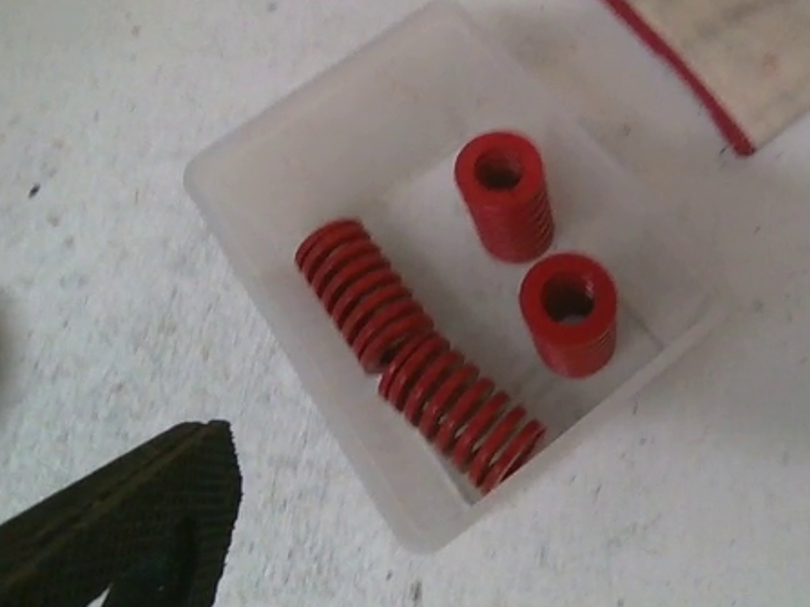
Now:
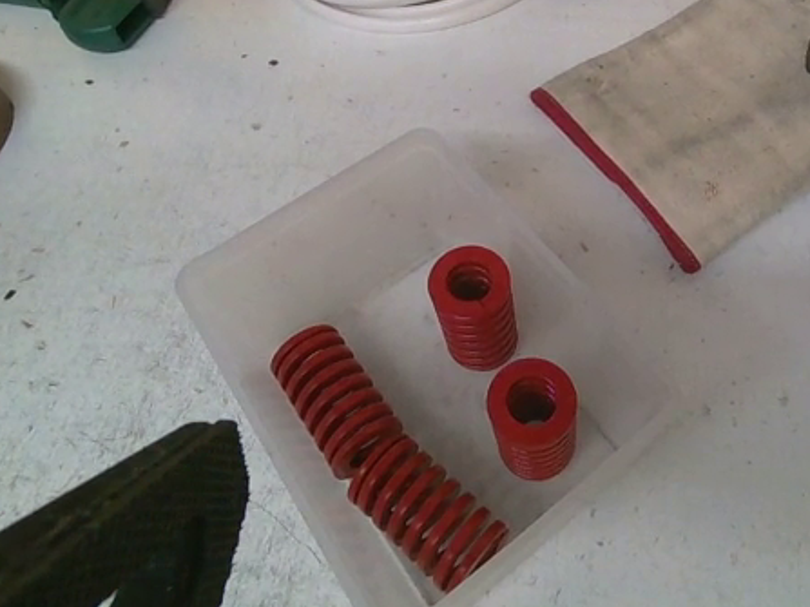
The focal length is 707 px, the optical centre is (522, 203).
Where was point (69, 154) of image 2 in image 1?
[81, 43]
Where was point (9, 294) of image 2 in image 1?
[34, 191]
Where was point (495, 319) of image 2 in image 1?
[529, 210]
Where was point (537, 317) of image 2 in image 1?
[575, 207]
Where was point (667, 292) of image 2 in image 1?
[718, 178]
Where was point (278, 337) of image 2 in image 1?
[300, 231]
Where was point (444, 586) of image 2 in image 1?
[480, 483]
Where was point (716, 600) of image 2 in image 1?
[764, 499]
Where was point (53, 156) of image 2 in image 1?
[65, 46]
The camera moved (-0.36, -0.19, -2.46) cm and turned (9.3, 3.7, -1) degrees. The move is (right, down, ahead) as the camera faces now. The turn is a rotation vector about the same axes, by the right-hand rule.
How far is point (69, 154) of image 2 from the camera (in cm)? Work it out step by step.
Same point in image 1: (81, 43)
Lens distortion: small
Corrected for the turn = (81, 43) rotated by (-9.3, -3.7, 1) degrees = (29, 148)
Shift in x = 29 - 69 = -40 px
Pixels from centre = 29 - 522 = -493 px
Depth = (focal length * move right - pixels from centre * move ahead) / shift = (707 * (-0.36) - (-493) * (-2.46)) / (-40) = (-254.52 - 1212.78) / (-40) = -1467.3 / (-40) = 36.7 cm
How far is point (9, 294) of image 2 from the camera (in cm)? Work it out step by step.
Same point in image 1: (34, 191)
Lens distortion: small
Corrected for the turn = (34, 191) rotated by (-9.3, -3.7, 1) degrees = (-43, 299)
Shift in x = -43 - 9 = -52 px
Pixels from centre = -43 - 522 = -565 px
Depth = (focal length * move right - pixels from centre * move ahead) / shift = (707 * (-0.36) - (-565) * (-2.46)) / (-52) = (-254.52 - 1389.9) / (-52) = -1644.42 / (-52) = 31.6 cm
